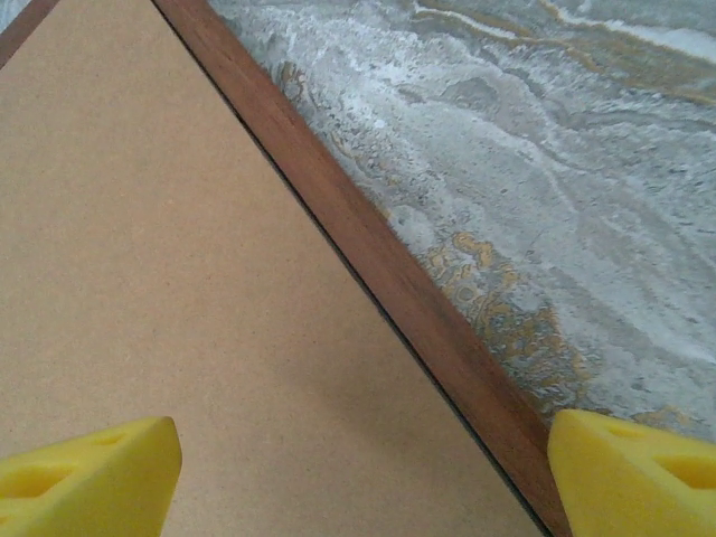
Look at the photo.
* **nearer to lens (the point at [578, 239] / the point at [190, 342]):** point at [578, 239]
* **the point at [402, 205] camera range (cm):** 14.0
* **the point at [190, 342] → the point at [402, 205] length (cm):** 8.9
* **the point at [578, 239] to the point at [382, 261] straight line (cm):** 5.7
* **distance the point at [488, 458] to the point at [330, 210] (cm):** 8.9
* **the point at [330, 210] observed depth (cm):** 14.6
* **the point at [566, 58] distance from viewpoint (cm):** 13.1
